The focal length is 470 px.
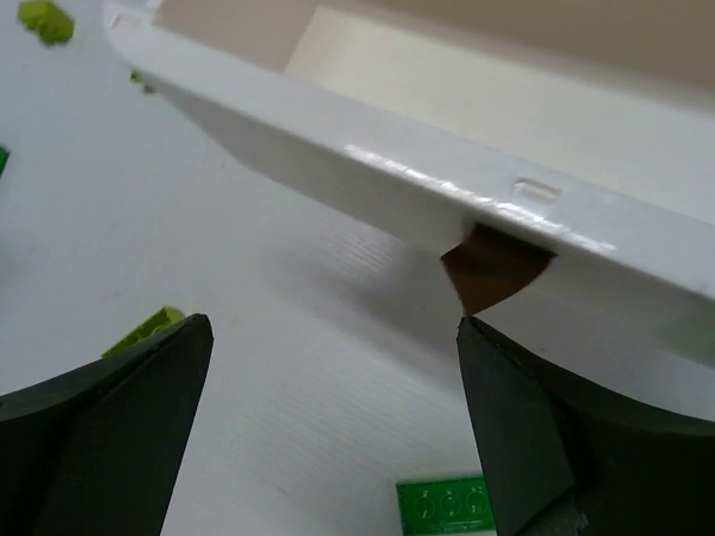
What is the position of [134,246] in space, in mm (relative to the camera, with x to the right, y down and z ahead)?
(-184, -18, 381)

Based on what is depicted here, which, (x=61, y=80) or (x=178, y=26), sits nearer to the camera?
(x=178, y=26)

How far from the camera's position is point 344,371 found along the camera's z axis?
1.056ft

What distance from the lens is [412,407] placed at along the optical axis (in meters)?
0.307

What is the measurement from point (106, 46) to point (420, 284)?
37.3 cm

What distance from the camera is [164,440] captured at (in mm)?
112

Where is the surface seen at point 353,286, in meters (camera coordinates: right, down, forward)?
(-0.003, 0.013, 0.333)

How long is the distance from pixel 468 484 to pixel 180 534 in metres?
0.206

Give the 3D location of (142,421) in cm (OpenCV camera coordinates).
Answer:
(-4.8, 3.4, 10.1)

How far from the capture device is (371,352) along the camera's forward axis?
1.051 feet

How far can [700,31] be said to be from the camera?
0.502ft

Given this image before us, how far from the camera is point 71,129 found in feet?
1.385

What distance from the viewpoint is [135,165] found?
398mm

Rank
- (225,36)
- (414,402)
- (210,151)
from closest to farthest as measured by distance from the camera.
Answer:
(225,36)
(414,402)
(210,151)

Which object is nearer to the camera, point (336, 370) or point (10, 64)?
point (336, 370)

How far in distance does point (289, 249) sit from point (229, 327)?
0.074m

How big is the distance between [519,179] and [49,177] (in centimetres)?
45.1

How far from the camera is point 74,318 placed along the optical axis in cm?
37.9

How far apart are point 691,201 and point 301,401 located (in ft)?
0.834

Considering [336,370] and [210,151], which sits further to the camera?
[210,151]

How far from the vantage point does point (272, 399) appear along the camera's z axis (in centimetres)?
32.9

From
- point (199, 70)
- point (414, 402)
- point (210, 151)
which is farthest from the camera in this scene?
point (210, 151)

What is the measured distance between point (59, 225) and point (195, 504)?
0.264 meters
